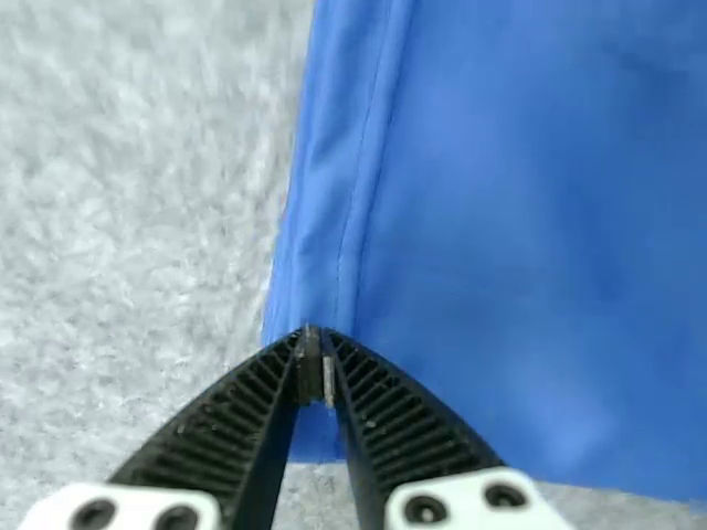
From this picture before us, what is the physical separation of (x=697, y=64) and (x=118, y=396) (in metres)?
0.185

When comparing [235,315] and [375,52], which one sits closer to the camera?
[375,52]

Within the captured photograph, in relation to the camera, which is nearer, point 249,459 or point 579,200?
point 249,459

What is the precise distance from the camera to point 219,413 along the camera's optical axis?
0.311 feet

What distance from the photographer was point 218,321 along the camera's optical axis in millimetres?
149

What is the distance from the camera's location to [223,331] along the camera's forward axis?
15.1 cm

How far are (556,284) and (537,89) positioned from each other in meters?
0.053

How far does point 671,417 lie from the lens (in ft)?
0.496

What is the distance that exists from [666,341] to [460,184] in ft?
0.256

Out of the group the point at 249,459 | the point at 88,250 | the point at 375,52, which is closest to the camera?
the point at 249,459

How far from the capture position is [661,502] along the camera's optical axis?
0.172 m

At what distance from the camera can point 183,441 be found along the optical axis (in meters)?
0.088

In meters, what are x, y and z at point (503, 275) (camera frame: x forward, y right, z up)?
(0.141, 0.045, -0.005)

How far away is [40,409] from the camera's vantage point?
0.529 ft

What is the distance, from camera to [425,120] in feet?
0.410

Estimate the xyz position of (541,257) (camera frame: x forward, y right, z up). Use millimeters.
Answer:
(139, 55, 0)

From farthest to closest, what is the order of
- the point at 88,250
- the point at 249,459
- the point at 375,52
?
the point at 88,250, the point at 375,52, the point at 249,459

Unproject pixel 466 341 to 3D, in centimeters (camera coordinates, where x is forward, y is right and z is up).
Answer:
(14.7, 3.7, -2.4)

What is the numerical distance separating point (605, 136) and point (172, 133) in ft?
0.363

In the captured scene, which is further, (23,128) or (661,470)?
(661,470)

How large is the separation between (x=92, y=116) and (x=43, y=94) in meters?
0.013

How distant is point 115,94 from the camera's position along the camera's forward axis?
12.8 cm
